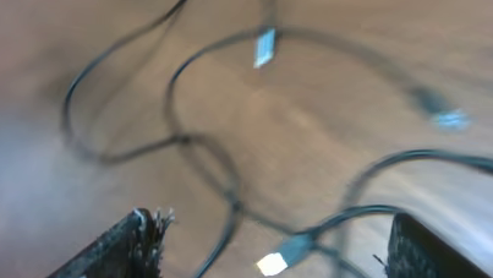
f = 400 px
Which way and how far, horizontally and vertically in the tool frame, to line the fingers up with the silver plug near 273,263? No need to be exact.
left: 1 centimetre and down: 17 centimetres
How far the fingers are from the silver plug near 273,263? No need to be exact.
23 centimetres
